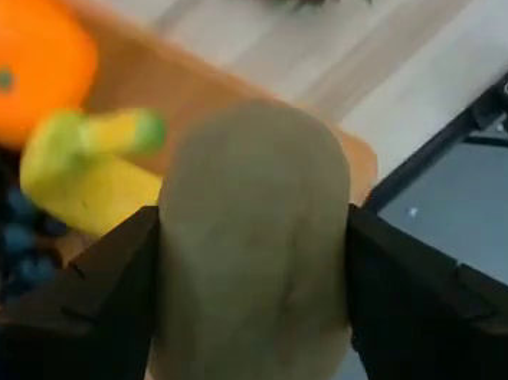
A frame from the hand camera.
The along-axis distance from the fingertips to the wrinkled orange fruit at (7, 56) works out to 8.6 centimeters.
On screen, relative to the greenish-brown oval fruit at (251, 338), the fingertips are higher.
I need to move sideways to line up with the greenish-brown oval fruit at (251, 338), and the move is 0.2 centimeters left.
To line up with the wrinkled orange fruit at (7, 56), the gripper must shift left.
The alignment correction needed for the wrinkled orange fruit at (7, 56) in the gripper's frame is 8.9 centimeters left and 2.4 centimeters up.
